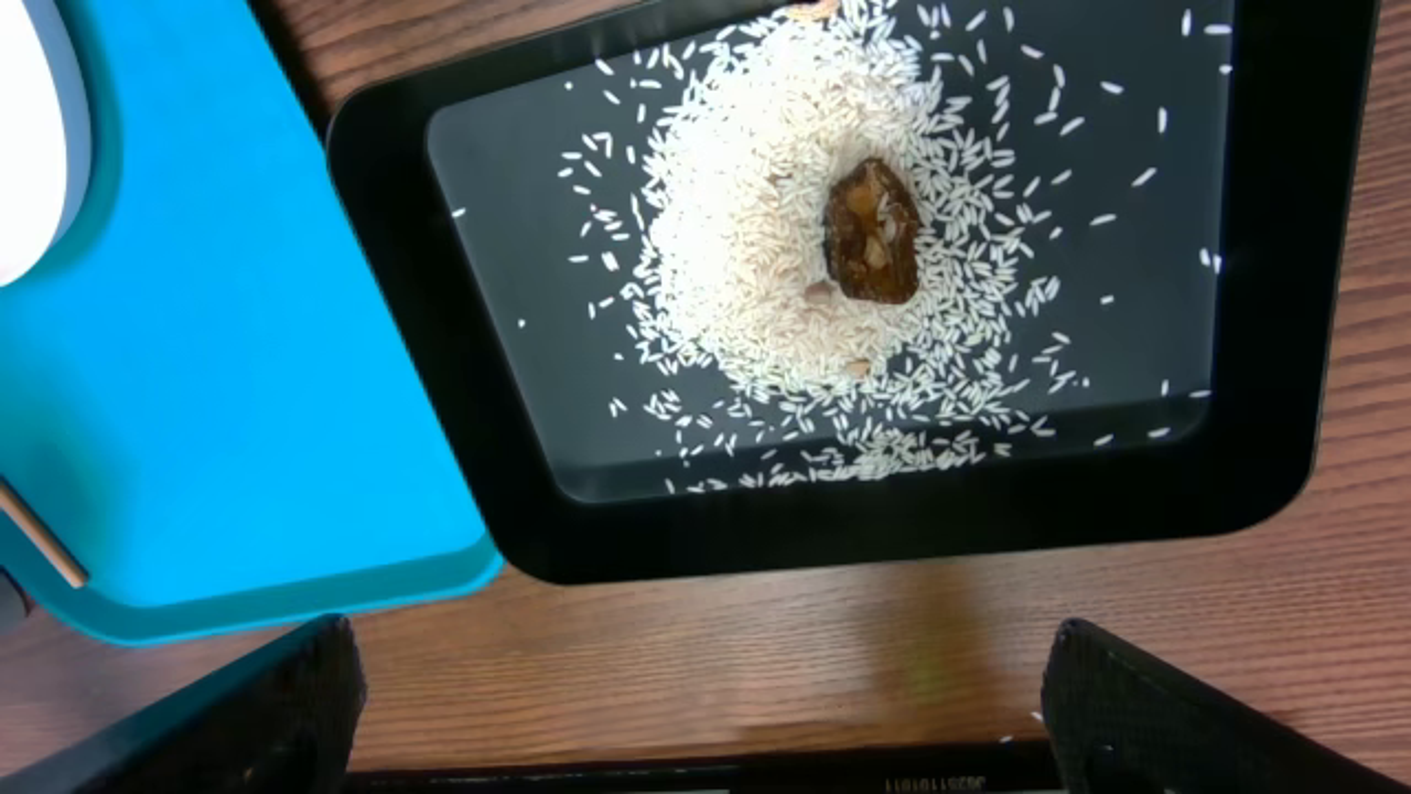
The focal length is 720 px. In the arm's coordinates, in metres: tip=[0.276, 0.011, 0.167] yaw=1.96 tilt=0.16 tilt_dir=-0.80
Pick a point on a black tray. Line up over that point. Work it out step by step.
Black tray: pixel (1202, 484)
Going straight down, the gripper lands at: (778, 264)
Offset right in the image ≈ 0.148 m
Offset up in the image ≈ -0.063 m
Image right, in the arm's axes = (cos(yaw), sin(yaw)) = (cos(1.96), sin(1.96)) = (-0.379, 0.925)
Image up, in the arm's axes = (-sin(yaw), cos(yaw)) = (-0.925, -0.379)
Move = offset right × image right + offset up × image up = 0.148 × (-0.379, 0.925) + (-0.063) × (-0.925, -0.379) = (0.002, 0.161) m
New position = tip + move = (0.276, 0.011) + (0.002, 0.161) = (0.278, 0.172) m
Distance to move = √(0.002² + 0.161²) = 0.161 m
Lined up already (within 0.02 m)? 0.161 ≥ 0.02, so no
